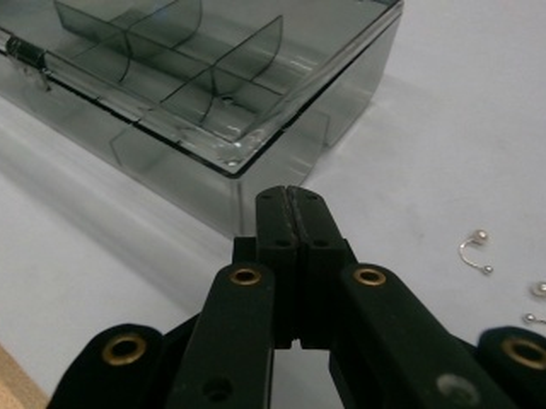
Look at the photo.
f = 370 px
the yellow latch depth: not in the image
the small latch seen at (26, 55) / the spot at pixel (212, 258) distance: 10.4 centimeters
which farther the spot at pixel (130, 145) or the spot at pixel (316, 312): the spot at pixel (130, 145)
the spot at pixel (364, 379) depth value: 6.4 centimeters
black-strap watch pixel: no black-strap watch in this image
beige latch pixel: beige latch not visible
